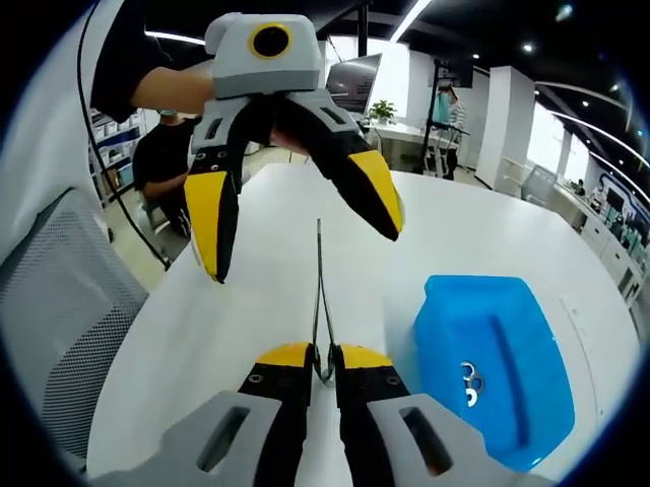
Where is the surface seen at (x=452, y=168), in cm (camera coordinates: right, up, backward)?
(138.0, 86.3, -194.5)

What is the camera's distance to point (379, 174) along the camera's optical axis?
0.100m

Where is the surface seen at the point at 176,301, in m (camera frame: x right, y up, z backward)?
(-0.153, -0.055, -0.175)

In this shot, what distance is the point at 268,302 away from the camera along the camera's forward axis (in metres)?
0.188

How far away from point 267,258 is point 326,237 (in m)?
0.079

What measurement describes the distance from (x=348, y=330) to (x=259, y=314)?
0.260ft

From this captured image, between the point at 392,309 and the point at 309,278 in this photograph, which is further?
the point at 309,278

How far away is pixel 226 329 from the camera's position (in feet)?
0.528

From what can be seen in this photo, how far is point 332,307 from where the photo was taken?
18.8 cm

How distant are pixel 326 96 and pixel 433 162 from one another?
87.17 inches

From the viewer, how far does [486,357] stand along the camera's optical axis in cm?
13.3

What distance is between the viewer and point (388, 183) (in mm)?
99

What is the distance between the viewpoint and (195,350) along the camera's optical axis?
13.9cm

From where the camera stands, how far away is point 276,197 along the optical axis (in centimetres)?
36.9

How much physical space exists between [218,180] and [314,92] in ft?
0.344

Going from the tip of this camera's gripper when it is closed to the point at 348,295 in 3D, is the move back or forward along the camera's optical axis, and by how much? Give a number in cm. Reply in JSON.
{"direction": "forward", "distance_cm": 7.4}

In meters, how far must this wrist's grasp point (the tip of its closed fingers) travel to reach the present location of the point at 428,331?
0.073

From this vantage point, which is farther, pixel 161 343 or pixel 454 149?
pixel 454 149

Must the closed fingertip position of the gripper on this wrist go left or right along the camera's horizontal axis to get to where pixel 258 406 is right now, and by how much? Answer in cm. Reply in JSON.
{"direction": "left", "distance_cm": 2.5}

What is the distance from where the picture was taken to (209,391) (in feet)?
0.376

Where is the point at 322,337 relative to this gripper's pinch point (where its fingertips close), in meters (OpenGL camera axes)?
(-0.007, -0.011, -0.038)

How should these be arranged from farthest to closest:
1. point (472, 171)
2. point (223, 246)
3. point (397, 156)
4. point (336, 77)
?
point (472, 171) > point (397, 156) > point (336, 77) > point (223, 246)

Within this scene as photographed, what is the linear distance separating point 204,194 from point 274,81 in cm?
9.9

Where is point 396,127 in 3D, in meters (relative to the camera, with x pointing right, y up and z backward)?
(0.833, 1.430, -2.164)

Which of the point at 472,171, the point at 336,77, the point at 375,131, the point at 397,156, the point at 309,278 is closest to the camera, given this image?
the point at 309,278

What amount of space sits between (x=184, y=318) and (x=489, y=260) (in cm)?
38.3
